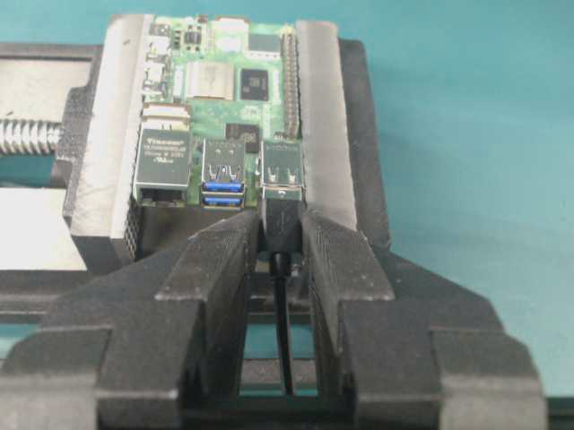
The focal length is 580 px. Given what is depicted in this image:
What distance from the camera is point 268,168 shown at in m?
0.172

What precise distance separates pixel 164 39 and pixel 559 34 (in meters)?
0.220

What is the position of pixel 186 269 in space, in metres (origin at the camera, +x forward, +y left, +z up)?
(0.101, 0.017, -0.008)

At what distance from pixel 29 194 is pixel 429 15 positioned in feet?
0.747

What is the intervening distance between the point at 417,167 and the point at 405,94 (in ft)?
0.145

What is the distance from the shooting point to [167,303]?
0.086 m

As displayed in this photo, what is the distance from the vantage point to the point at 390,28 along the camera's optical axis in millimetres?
309

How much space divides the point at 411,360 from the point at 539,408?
0.051 feet

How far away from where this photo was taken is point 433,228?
0.244 metres

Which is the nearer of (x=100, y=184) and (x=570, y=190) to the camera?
(x=100, y=184)

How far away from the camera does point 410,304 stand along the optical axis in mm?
88

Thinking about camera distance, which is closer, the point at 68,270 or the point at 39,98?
the point at 68,270

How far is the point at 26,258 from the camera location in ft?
0.620

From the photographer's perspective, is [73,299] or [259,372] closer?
[73,299]

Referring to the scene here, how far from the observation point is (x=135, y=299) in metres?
0.087

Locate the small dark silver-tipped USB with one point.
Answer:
[282,216]

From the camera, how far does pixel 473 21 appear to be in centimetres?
31.6

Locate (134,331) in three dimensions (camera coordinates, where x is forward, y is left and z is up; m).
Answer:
(0.079, 0.020, -0.015)
